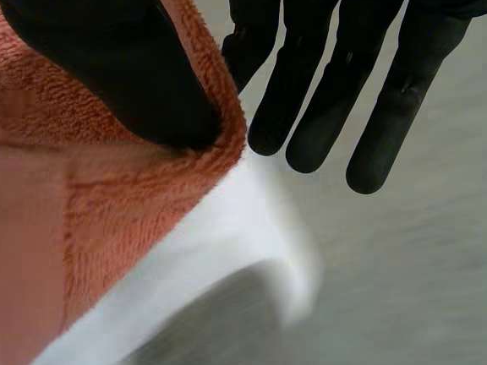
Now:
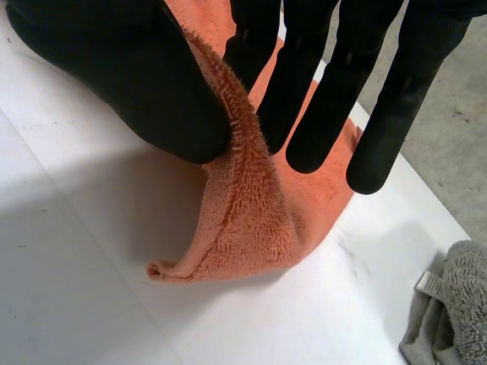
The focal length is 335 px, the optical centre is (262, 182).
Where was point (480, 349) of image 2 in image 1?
out of view
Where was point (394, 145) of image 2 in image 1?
on the gripper
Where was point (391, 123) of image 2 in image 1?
on the gripper
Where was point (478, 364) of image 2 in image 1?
out of view
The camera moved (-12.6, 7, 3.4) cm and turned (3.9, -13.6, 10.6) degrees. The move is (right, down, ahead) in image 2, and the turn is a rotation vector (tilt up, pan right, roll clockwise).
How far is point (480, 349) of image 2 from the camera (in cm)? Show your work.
Match in image 1: out of view, so can't triangulate
Depth ≈ 19.0 cm
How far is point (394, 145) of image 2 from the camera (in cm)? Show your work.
Match in image 1: it moves with the camera, so can't triangulate
Depth ≈ 11.5 cm
